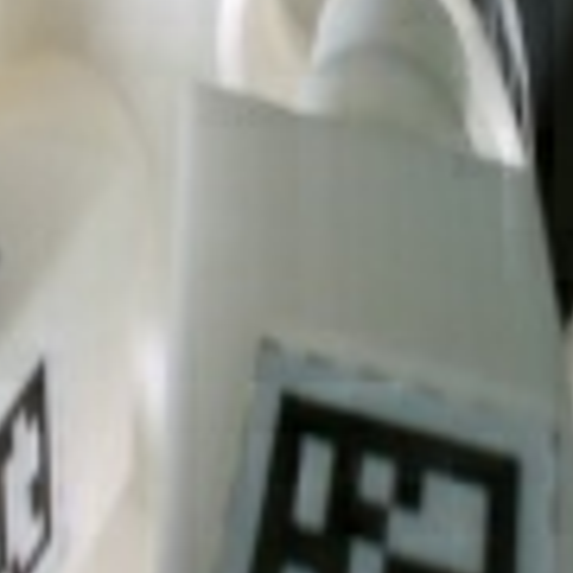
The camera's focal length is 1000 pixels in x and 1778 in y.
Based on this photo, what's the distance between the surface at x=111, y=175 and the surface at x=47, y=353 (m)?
0.020 m

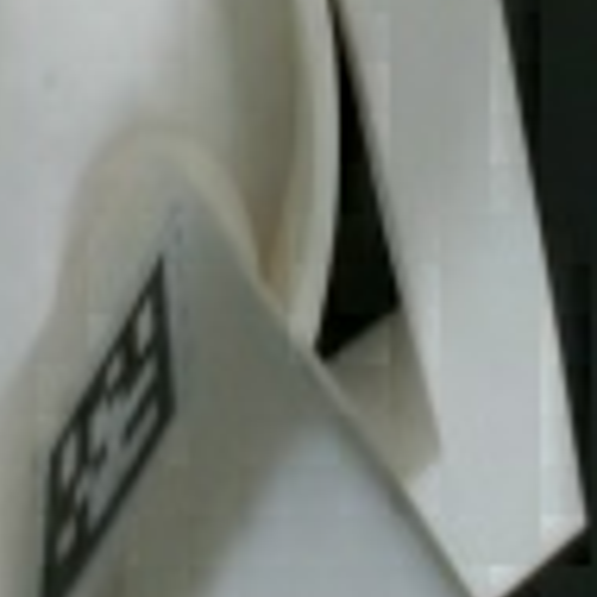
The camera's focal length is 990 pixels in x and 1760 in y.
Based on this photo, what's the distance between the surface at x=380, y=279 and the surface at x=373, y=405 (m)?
0.015 m

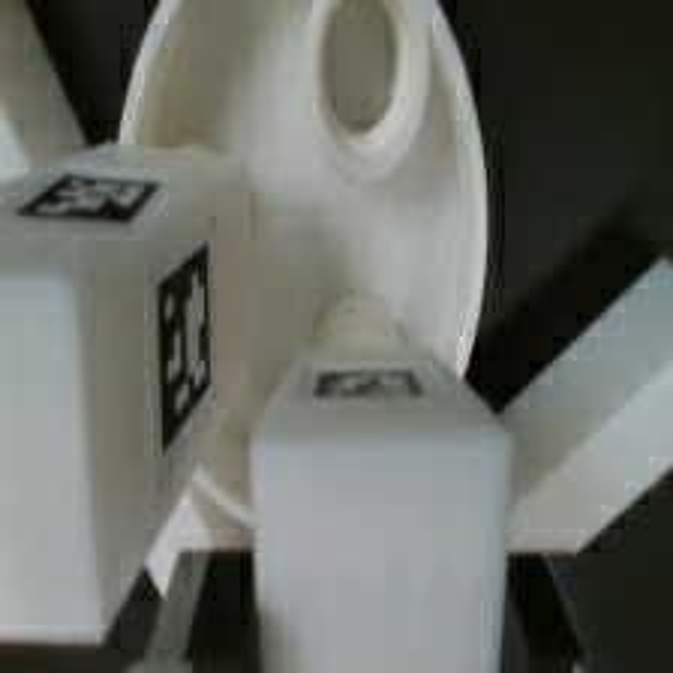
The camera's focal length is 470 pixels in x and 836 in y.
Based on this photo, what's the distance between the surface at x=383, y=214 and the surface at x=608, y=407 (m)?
0.077 m

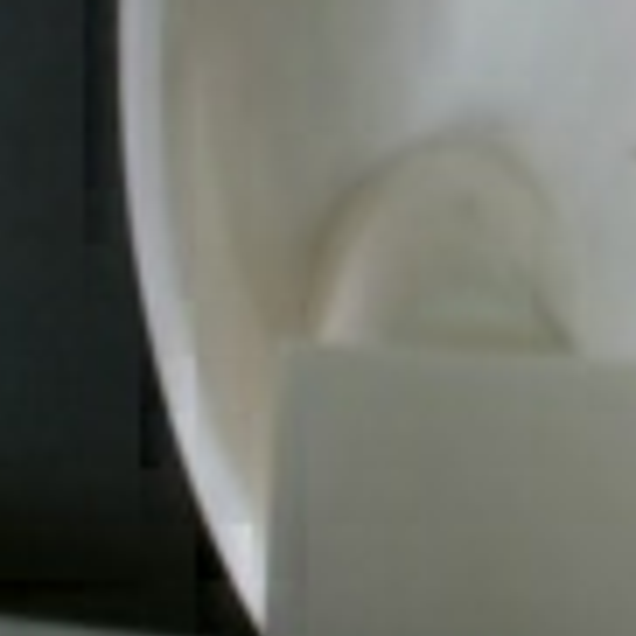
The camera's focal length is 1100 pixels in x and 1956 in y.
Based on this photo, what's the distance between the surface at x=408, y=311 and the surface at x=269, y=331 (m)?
0.017 m

